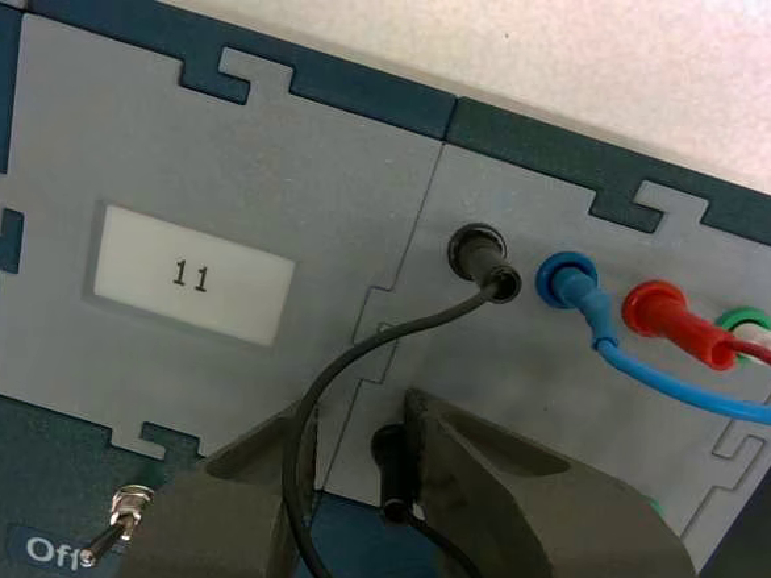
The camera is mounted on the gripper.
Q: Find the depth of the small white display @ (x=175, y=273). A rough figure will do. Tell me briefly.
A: 14 centimeters from the camera.
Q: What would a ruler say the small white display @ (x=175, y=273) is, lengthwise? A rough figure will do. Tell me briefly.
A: Maybe 5 centimeters.
